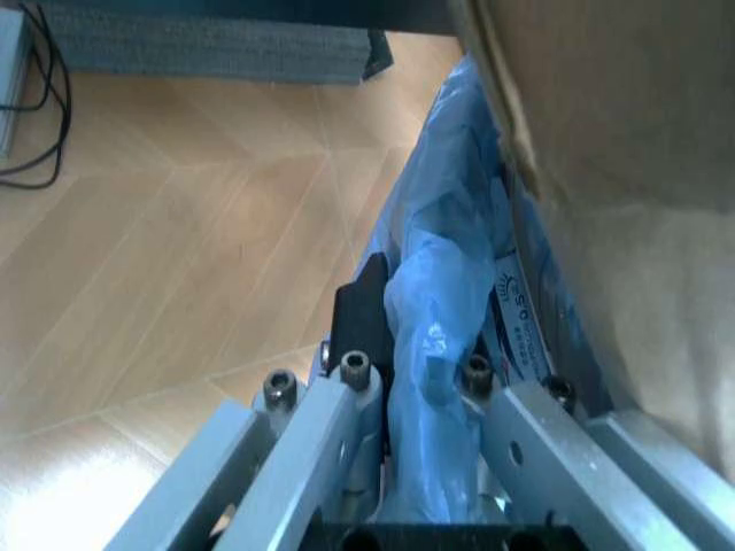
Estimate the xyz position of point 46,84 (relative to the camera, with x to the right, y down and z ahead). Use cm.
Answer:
(-67.2, -30.8, 77.8)

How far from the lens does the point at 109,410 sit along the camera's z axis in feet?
2.21

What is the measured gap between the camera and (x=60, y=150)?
0.76 meters

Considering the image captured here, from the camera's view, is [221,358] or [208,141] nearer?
[221,358]

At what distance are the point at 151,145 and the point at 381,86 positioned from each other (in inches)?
25.98

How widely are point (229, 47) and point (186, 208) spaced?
316 mm

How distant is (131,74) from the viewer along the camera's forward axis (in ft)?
2.82

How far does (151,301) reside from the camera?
0.75 meters

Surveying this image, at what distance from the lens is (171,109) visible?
34.45 inches

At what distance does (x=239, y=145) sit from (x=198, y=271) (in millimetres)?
269

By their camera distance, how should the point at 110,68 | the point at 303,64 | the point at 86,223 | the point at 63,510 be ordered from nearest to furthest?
the point at 63,510
the point at 86,223
the point at 110,68
the point at 303,64

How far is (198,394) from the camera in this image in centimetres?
73.7

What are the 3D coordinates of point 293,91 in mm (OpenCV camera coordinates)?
(-192, -387, 1021)

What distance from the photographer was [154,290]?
757mm

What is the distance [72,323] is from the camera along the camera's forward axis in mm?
689

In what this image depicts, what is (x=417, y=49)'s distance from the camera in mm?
1244

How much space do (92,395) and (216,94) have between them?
0.58 metres

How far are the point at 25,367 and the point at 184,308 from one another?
0.863 feet

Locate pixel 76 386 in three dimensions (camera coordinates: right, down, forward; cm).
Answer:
(-52.0, 14.8, 66.5)

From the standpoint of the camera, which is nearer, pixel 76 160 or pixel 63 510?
pixel 63 510

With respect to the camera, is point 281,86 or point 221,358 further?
point 281,86

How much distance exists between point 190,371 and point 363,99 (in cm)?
74.0

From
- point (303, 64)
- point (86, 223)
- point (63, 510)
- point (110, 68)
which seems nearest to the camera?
point (63, 510)
